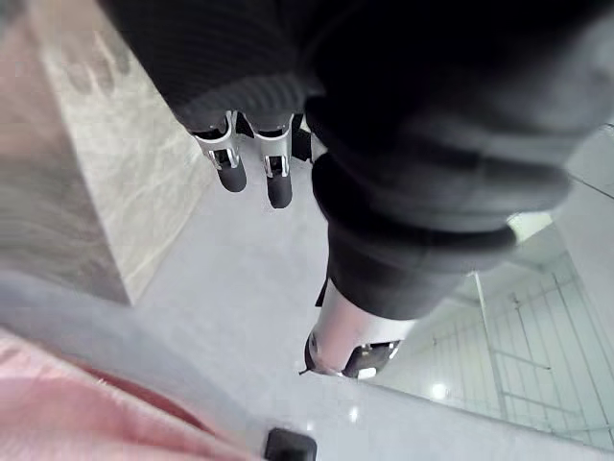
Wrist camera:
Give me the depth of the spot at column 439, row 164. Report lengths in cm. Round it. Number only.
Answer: 5
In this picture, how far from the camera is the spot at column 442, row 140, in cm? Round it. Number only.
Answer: 5
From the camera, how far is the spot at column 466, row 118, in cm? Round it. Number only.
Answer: 5
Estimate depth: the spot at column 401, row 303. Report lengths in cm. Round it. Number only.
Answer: 7
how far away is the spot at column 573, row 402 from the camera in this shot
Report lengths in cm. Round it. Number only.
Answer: 53
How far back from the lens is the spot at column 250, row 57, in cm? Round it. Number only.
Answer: 6
